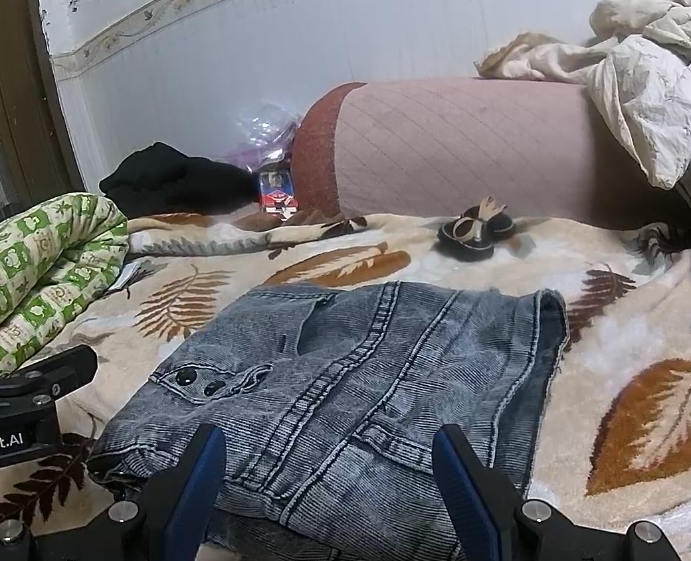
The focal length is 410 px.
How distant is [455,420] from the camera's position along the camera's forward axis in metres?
0.184

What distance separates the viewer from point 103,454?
169mm

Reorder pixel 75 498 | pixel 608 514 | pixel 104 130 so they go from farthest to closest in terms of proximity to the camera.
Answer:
pixel 104 130, pixel 75 498, pixel 608 514

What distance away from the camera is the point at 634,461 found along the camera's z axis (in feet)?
0.618

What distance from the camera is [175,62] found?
0.914m

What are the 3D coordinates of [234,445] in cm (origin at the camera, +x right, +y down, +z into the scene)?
(-4.8, 7.1, 15.9)

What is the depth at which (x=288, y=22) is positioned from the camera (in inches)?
31.23

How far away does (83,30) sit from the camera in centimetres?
92.4

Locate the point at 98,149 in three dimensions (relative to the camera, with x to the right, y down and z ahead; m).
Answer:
(-0.816, -0.466, 1.133)

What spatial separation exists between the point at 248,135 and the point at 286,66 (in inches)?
9.73

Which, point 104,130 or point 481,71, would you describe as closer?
point 481,71

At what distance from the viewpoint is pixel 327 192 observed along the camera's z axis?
25.06 inches

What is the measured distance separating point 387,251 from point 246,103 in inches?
26.23

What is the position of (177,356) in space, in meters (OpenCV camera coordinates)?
(-0.113, 0.049, 0.253)

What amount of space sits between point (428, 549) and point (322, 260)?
0.390 m

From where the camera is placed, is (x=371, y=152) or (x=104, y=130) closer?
(x=371, y=152)

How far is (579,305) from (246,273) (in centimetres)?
37.9

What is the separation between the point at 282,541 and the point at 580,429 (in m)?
0.201

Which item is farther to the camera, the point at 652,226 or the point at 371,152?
the point at 371,152

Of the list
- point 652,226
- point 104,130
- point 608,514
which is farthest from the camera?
point 104,130

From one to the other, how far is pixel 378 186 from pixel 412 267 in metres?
0.203

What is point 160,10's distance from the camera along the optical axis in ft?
2.772

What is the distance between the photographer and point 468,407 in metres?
0.193
